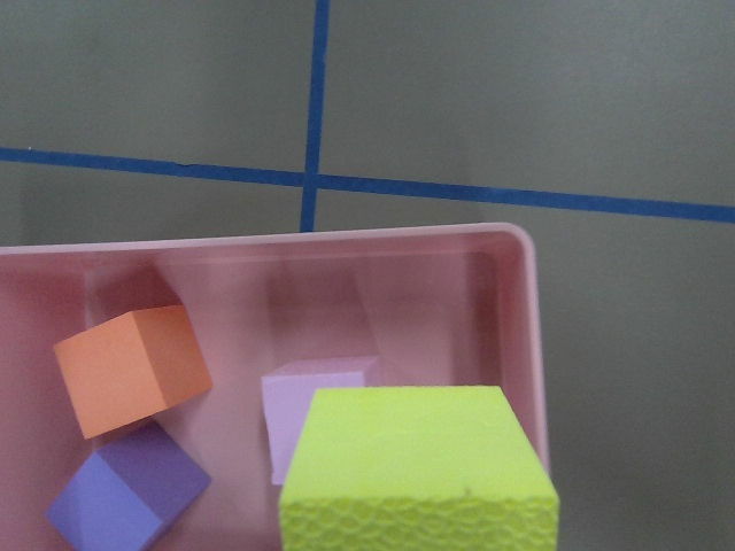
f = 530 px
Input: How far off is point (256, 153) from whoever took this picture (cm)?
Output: 37.6 centimetres.
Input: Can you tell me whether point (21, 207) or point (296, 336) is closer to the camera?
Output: Point (296, 336).
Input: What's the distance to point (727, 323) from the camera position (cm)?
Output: 33.0 centimetres.
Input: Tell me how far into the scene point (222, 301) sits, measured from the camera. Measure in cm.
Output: 36.4 centimetres.
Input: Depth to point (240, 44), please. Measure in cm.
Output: 38.0 centimetres.
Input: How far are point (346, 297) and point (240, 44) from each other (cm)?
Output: 19.9 centimetres.
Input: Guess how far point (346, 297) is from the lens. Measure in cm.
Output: 34.9 centimetres.
